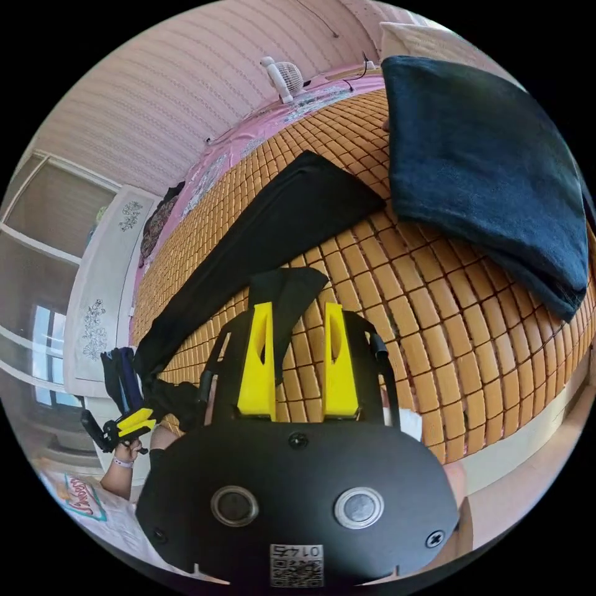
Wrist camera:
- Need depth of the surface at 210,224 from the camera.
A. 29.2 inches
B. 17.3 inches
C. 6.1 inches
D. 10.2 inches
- B.
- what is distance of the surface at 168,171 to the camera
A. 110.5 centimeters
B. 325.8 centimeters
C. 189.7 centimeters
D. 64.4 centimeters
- A.
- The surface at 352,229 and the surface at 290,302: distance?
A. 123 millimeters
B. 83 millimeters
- A.
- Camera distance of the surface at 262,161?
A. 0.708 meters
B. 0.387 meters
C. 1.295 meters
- B.
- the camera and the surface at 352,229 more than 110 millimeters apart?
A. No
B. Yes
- B.
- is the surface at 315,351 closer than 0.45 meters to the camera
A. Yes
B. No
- A.
